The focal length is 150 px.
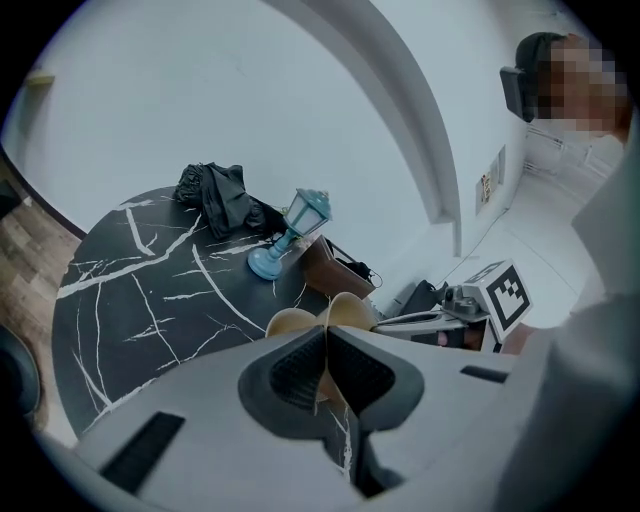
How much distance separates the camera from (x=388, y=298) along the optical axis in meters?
1.358

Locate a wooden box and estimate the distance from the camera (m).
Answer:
(325, 265), 0.347 m

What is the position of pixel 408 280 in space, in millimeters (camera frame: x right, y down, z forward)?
(793, 251, 1270)

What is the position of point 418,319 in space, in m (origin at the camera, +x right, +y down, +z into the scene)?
(0.134, 0.093, 0.180)

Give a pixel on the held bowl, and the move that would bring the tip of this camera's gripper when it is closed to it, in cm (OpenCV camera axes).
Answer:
(352, 308), offset (2.9, 1.4, 6.5)

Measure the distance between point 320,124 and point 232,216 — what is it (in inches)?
18.23

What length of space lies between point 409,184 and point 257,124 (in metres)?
0.773

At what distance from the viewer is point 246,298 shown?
0.689 ft

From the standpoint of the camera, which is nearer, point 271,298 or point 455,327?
point 455,327

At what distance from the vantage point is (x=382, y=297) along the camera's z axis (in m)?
1.323

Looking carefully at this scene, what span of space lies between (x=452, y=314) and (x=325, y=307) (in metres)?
0.265

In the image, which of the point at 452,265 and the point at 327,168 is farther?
the point at 452,265

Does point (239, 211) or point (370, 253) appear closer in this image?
point (239, 211)

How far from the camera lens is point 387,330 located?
0.494 ft

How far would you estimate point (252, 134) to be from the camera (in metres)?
0.395

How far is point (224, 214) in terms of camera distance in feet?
0.792

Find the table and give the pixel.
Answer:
(131,299)

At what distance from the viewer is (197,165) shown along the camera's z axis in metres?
0.217

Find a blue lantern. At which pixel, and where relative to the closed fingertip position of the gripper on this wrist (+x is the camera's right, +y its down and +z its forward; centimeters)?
(295, 227), offset (-5.3, -9.6, 13.5)

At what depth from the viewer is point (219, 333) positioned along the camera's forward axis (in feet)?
0.470

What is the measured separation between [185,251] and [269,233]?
23.7 cm
